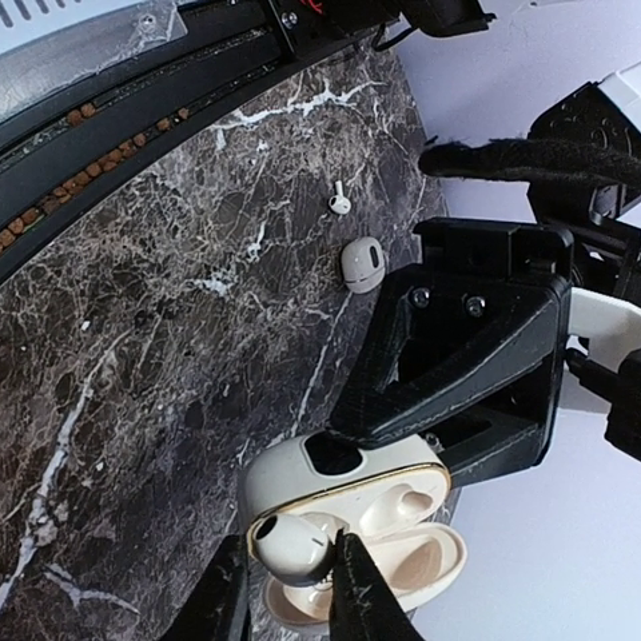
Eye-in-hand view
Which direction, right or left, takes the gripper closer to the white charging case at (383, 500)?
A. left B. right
B
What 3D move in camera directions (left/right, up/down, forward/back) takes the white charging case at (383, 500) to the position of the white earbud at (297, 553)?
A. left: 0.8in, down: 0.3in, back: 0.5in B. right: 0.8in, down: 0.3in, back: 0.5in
A
